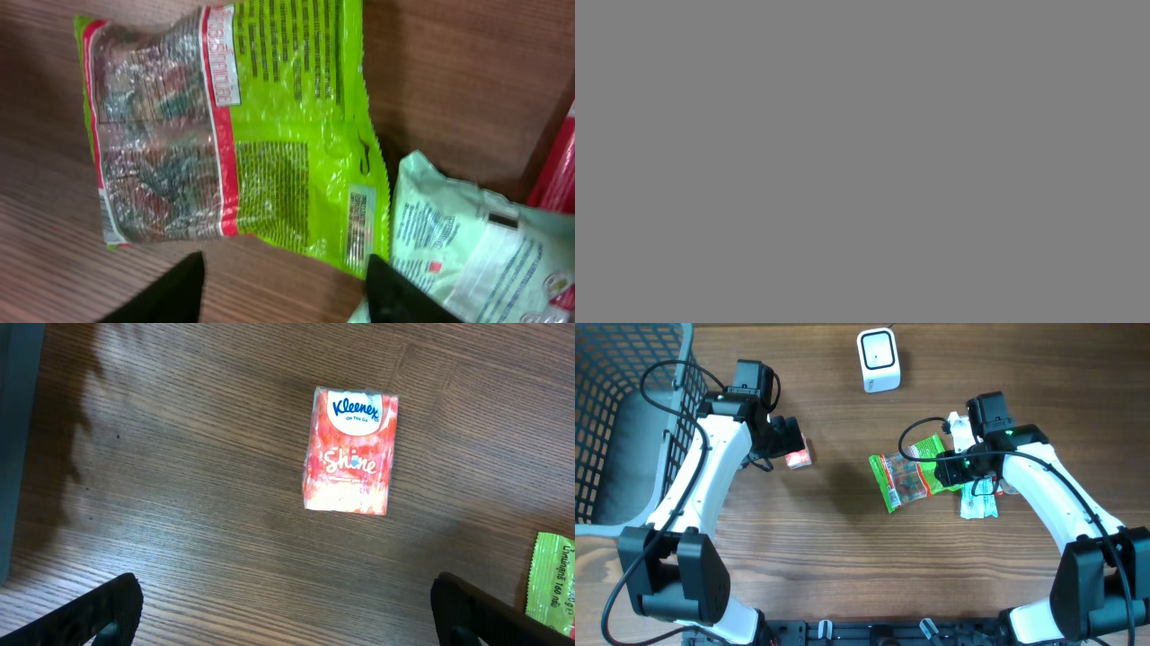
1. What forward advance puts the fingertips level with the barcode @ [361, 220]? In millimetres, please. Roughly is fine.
45 millimeters
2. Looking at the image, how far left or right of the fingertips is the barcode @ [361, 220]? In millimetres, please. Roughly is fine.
Right by 37 millimeters
